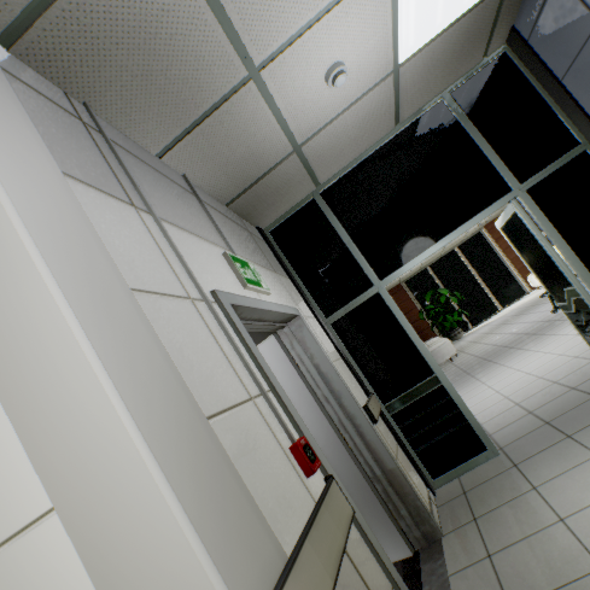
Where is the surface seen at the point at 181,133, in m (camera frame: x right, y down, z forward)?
(-0.71, -1.01, 2.58)

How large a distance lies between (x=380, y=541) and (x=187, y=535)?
2.72 metres

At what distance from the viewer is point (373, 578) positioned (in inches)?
57.1

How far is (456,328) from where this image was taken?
1490cm

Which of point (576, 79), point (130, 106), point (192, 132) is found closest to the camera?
point (130, 106)

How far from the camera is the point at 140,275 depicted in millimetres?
1430

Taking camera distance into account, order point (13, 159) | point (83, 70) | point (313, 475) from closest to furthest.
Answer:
point (13, 159) < point (313, 475) < point (83, 70)

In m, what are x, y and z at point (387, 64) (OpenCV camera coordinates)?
(0.73, -1.77, 3.16)

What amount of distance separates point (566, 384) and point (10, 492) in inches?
196

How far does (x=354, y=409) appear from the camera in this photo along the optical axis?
122 inches

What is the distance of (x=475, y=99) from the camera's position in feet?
13.0

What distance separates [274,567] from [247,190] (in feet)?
10.2

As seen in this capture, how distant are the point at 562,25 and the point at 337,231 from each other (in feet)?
8.02

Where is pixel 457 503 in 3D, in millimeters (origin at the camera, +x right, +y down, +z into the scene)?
(1417, 1820, 3141)

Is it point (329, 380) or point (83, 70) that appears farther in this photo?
point (329, 380)

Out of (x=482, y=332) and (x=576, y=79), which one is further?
(x=482, y=332)

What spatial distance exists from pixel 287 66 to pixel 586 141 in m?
2.95

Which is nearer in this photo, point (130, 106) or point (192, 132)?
point (130, 106)

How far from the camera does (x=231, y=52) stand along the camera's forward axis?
227cm

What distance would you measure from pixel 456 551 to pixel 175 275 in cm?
265

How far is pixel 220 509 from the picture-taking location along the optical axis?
36.9 inches

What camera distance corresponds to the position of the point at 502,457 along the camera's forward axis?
3.44 m

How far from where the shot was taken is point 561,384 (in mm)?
4252
